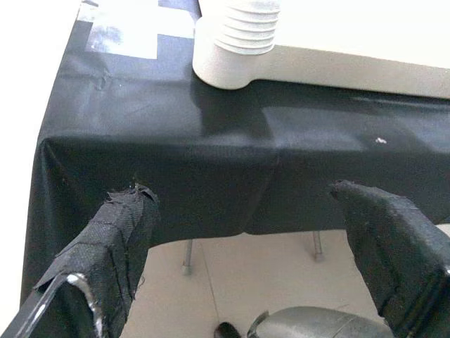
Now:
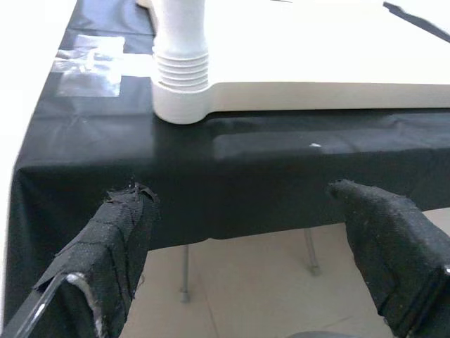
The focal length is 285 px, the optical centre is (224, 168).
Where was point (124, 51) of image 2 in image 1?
[160, 4]
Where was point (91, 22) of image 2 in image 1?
out of view
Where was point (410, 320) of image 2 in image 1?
on the gripper
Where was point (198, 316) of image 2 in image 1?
[199, 290]
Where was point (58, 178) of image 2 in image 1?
[89, 152]
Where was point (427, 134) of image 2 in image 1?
out of view
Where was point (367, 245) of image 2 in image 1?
on the gripper
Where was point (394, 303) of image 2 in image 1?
on the gripper
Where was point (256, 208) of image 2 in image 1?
[301, 202]
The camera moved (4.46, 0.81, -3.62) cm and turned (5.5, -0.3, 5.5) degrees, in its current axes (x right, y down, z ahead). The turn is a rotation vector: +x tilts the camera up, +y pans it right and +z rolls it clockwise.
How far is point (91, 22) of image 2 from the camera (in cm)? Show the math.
Match in image 1: out of view, so can't triangulate
Depth by eye: about 40.9 cm
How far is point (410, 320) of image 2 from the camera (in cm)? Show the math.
Match in image 1: it moves with the camera, so can't triangulate
Depth by eye: about 6.6 cm
